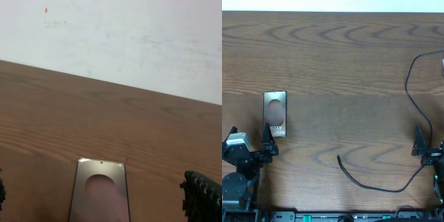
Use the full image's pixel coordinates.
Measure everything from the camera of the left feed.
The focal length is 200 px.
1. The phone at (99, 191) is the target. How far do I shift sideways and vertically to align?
right: 0.2 centimeters and down: 15.4 centimeters
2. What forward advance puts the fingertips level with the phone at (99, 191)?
13.3 centimeters
